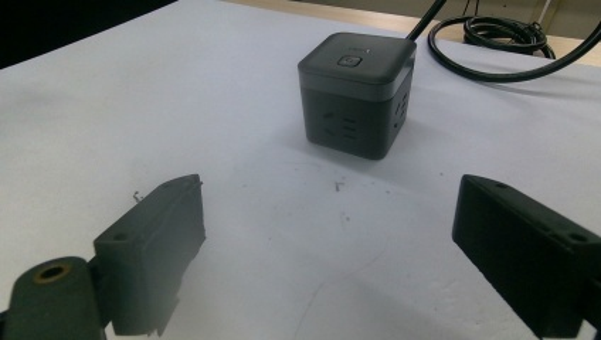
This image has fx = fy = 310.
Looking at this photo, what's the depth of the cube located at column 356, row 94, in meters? Depth: 0.172 m.
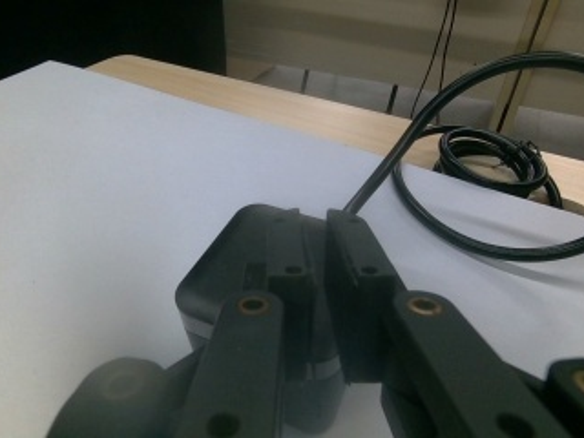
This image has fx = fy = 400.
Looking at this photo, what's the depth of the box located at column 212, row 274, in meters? Depth: 0.138 m.
